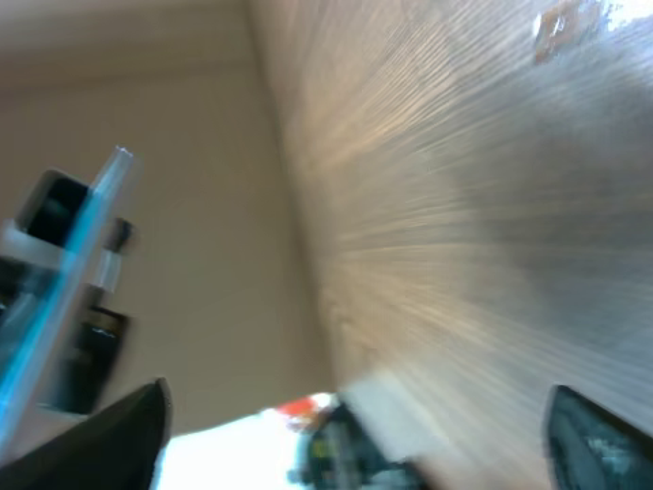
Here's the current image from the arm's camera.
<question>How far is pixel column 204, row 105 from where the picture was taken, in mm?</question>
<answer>About 828 mm.</answer>
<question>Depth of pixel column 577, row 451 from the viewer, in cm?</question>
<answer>Around 7.8 cm.</answer>
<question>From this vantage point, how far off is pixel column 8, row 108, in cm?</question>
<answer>76.5 cm, roughly.</answer>
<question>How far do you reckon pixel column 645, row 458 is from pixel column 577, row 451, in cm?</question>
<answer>~1.9 cm</answer>
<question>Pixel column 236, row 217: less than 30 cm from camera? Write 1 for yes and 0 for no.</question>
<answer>0</answer>
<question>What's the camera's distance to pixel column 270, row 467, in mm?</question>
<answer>Approximately 2286 mm.</answer>
